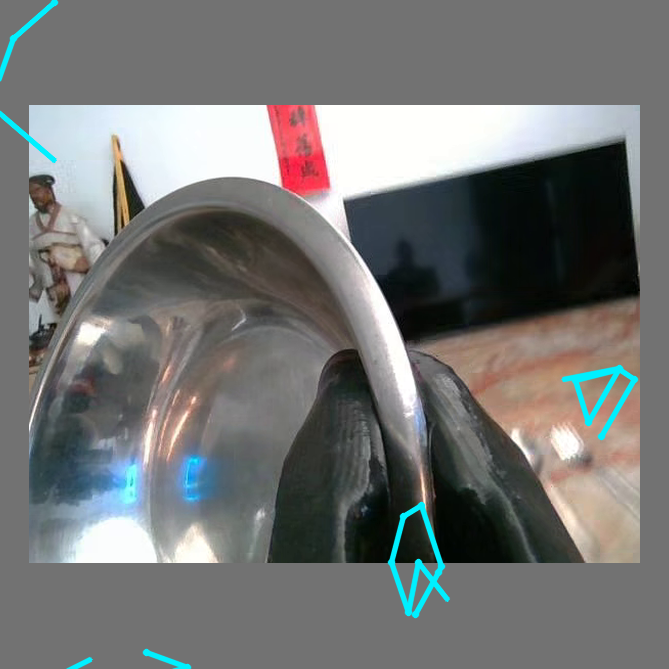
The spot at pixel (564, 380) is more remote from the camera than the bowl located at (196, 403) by 57 centimeters.
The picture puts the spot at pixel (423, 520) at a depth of 6 centimeters.
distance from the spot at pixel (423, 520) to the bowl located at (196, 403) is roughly 12 centimeters
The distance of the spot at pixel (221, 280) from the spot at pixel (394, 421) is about 9 centimeters.
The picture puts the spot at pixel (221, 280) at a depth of 14 centimeters.
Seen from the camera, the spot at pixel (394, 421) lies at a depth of 6 centimeters.
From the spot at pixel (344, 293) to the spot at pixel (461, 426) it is 3 centimeters.
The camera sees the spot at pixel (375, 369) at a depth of 7 centimeters.
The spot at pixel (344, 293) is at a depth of 7 centimeters.
